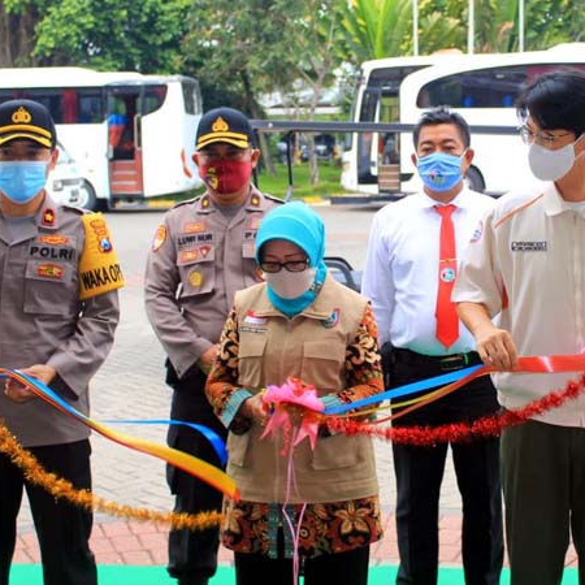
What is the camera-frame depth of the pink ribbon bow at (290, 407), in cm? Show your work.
Edge pixels: (292, 377), (292, 447)
Actual size parallel to the image plane ≈ 20.9 cm
Apparent size = 447 - 377 = 70 px
Focal length ≈ 1190 px
Distance from the camera = focal length * actual size / apparent size = 1190 * 20.9 / 70 = 355.3 cm
